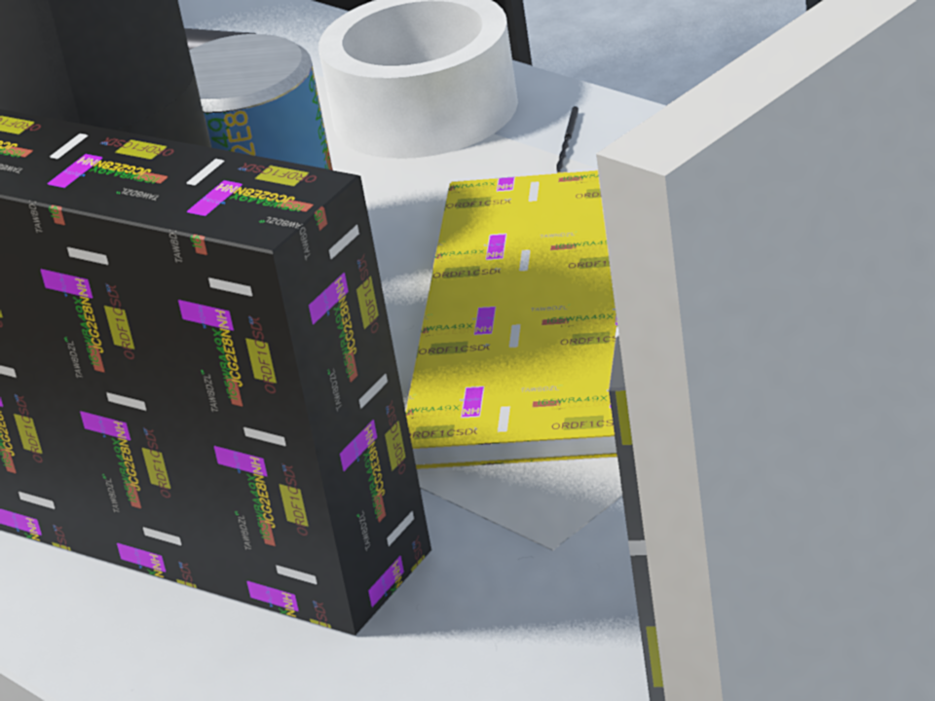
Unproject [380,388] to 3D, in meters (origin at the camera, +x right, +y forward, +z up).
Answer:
(-0.034, 0.944, -0.015)

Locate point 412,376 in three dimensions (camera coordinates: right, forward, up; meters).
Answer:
(-0.025, 1.110, -0.012)

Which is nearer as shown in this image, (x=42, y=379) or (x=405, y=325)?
(x=42, y=379)

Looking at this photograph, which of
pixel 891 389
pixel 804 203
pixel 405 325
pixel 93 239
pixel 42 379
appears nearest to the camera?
pixel 804 203

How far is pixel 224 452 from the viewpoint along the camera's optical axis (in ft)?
3.092

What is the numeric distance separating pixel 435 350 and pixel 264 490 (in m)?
0.181

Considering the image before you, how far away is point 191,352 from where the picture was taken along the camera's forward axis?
36.22 inches

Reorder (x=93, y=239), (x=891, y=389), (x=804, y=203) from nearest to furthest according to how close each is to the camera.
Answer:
(x=804, y=203) → (x=891, y=389) → (x=93, y=239)

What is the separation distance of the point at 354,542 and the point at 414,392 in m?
0.142

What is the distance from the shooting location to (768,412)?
23.35 inches

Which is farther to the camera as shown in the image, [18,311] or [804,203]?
[18,311]

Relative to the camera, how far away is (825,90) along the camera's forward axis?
569 millimetres

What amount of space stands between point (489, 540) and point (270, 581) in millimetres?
94

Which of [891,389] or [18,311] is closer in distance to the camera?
[891,389]

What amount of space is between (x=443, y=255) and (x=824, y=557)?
0.557 m

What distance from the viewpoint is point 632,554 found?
830mm

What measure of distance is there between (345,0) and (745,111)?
192.8 cm

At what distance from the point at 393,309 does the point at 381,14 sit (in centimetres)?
23.4

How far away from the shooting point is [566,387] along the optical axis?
3.493 feet

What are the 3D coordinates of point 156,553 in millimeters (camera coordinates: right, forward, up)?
(-128, 1004, -84)

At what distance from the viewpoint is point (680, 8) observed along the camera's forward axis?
11.169ft

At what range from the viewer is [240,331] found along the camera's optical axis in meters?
0.898

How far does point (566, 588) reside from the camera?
97.0 centimetres
